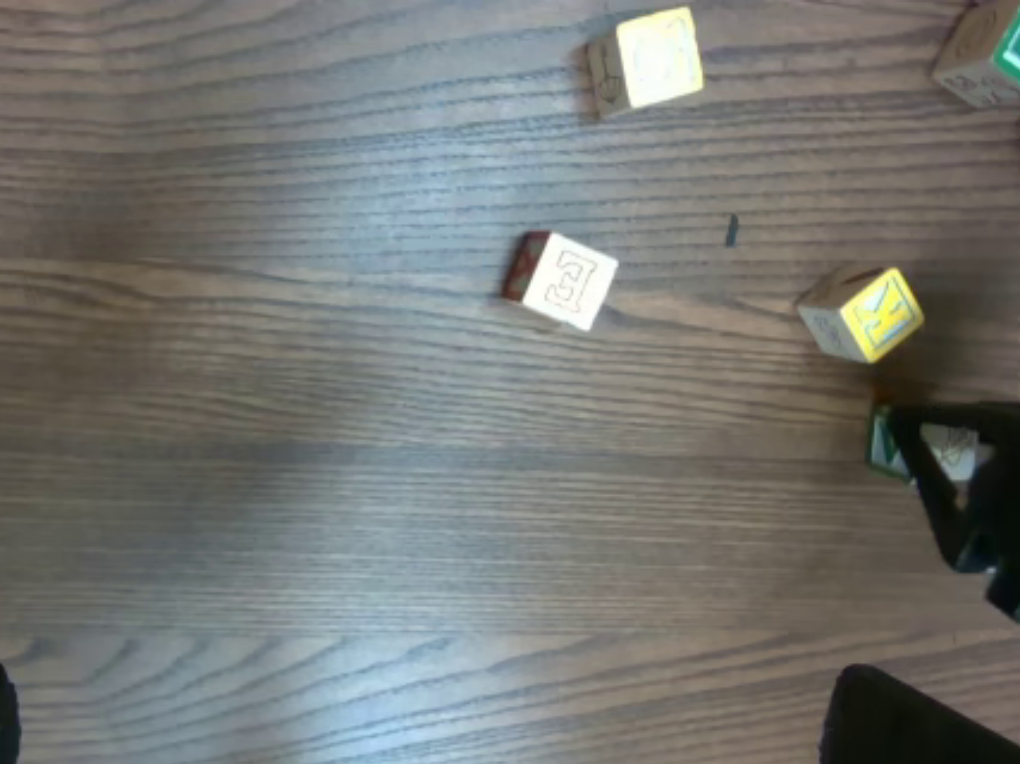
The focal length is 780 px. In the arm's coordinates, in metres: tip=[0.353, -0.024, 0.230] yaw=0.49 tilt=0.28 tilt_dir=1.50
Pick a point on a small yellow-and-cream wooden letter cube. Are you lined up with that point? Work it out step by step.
Small yellow-and-cream wooden letter cube: at (648, 68)
Going straight down, the gripper lands at: (322, 386)
Offset right in the picture ~ 0.121 m
Offset up in the picture ~ 0.123 m
Picture right, in the arm's axes = (cos(yaw), sin(yaw)) = (cos(0.49), sin(0.49)) = (0.882, 0.471)
Picture up, in the arm's axes = (-sin(yaw), cos(yaw)) = (-0.471, 0.882)
Move = offset right * picture right + offset up * picture up = 0.121 * (0.882, 0.471) + 0.123 * (-0.471, 0.882) = (0.049, 0.165) m
Goal = tip + move = (0.353, -0.024) + (0.049, 0.165) = (0.402, 0.141) m
Distance to move = sqrt(0.049**2 + 0.165**2) = 0.172 m
Lined up (within 0.02 m)? 0.172 >= 0.02, so no
